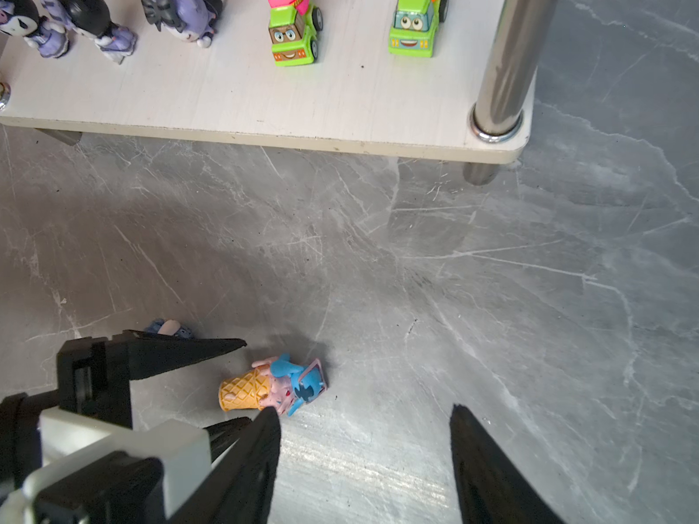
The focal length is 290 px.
<question>Looking at this photo, what's the depth of the point at (x=311, y=365)? (Unit: mm)</question>
<answer>Roughly 233 mm.</answer>
<question>Between the point at (x=60, y=119) and the point at (x=566, y=133), what's the distance? (Unit: mm)</question>
<answer>About 435 mm, straight-line.</answer>
<question>Which is nearest the camera out of the point at (x=60, y=119) and the point at (x=139, y=370)?</question>
<answer>It's the point at (x=139, y=370).</answer>
